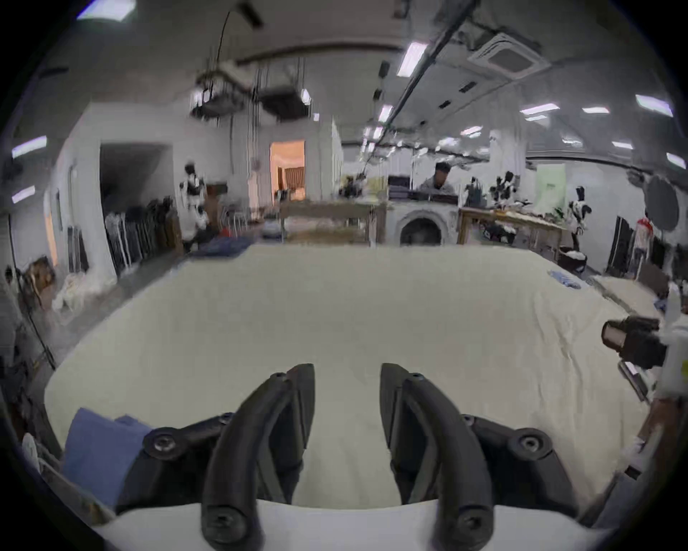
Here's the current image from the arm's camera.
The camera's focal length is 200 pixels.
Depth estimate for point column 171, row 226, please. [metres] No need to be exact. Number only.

3.3

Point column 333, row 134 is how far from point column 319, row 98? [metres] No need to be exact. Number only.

3.1

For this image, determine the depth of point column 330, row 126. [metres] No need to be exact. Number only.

5.1

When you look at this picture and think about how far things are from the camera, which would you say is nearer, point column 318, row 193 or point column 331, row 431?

point column 331, row 431

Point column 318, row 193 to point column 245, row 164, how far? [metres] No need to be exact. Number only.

2.4

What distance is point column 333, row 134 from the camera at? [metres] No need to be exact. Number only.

5.4

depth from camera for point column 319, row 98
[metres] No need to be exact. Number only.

6.3

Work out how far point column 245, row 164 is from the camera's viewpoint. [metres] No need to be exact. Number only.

4.9

